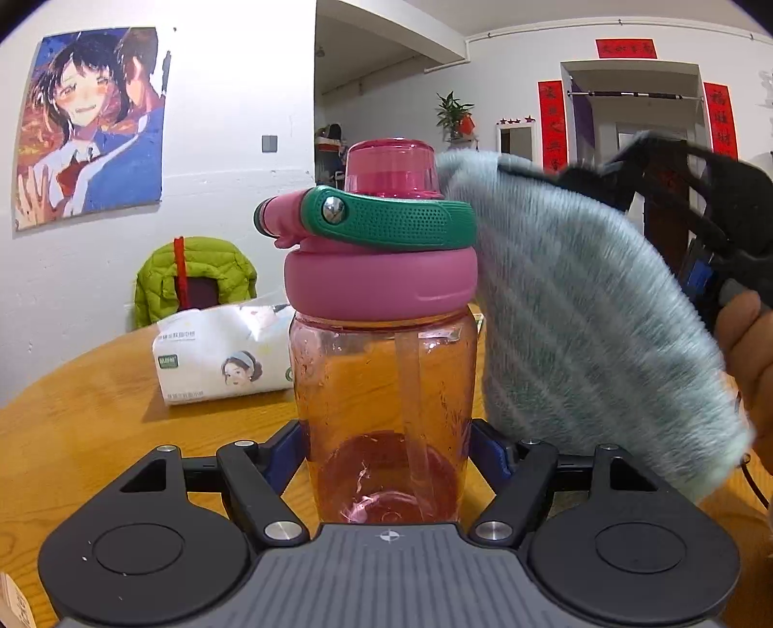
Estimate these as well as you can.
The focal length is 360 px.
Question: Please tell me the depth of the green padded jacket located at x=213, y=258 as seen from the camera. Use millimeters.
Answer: Roughly 1294 millimeters.

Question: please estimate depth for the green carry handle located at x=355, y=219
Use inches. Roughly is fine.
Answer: Somewhere near 3 inches.

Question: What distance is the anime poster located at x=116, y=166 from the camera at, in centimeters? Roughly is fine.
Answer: Looks like 101 centimeters.

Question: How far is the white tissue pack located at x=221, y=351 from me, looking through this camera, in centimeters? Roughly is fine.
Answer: Depth: 31 centimeters.

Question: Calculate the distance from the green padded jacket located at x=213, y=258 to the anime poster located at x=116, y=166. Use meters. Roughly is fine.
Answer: The distance is about 0.62 meters.

